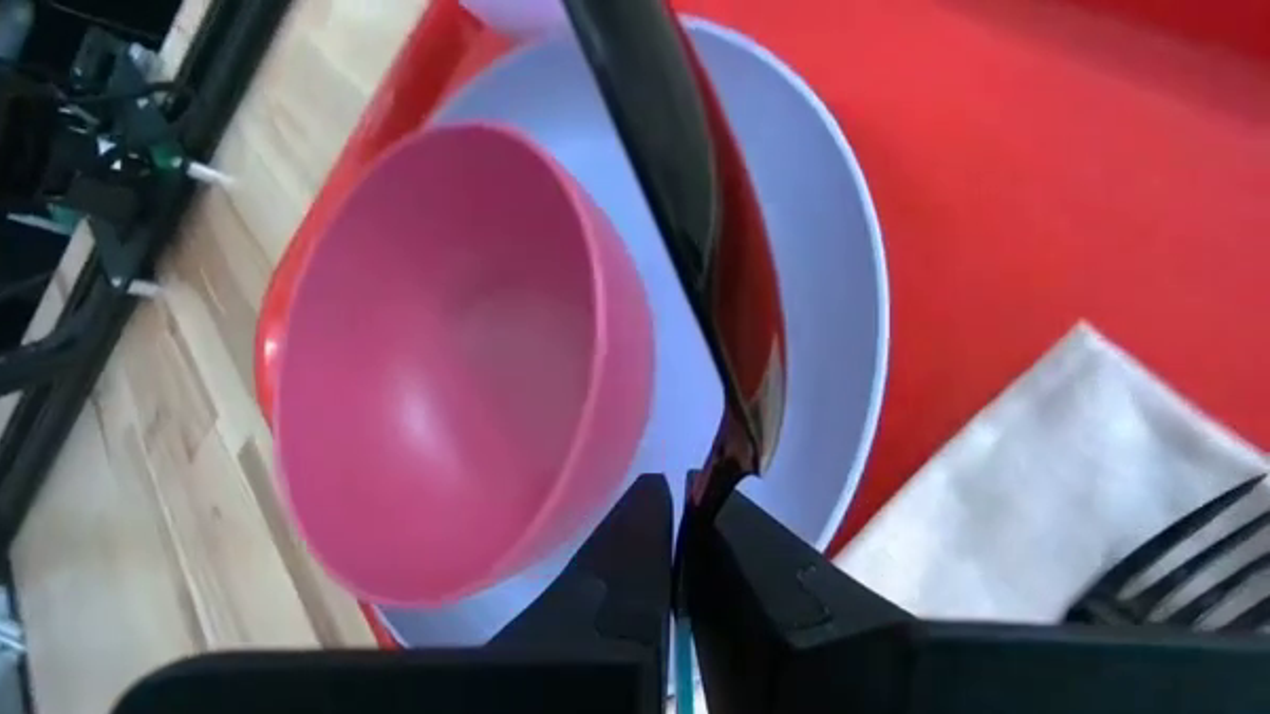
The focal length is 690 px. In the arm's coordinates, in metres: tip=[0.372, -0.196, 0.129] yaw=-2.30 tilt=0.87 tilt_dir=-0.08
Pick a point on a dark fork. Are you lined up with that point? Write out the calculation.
Dark fork: at (1140, 605)
Spot straight below the gripper: (869, 537)
Error right in the picture ≈ 0.061 m
Error up in the picture ≈ -0.018 m
Picture right, in the arm's axes = (cos(yaw), sin(yaw)) = (cos(-2.30), sin(-2.30)) = (-0.666, -0.746)
Picture up, in the arm's axes = (-sin(yaw), cos(yaw)) = (0.746, -0.666)
Move = error right · picture right + error up · picture up = 0.061 · (-0.666, -0.746) + (-0.018) · (0.746, -0.666) = (-0.054, -0.034) m
New position = tip + move = (0.372, -0.196) + (-0.054, -0.034) = (0.318, -0.230) m
Distance to move = √((-0.054)² + (-0.034)²) = 0.064 m
Lined up (within 0.02 m)? 0.064 ≥ 0.02, so no
